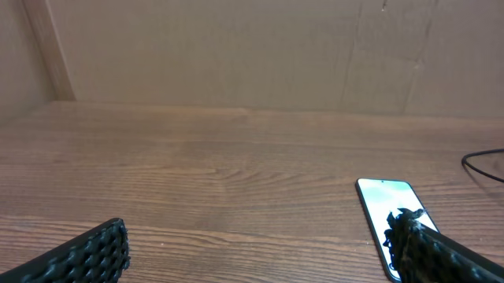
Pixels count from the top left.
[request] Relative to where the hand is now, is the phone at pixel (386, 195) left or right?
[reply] Right.
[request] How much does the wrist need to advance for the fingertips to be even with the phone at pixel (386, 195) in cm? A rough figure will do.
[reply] Around 21 cm.
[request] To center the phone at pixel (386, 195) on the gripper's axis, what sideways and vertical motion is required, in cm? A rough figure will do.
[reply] Right: 18 cm, then down: 15 cm.
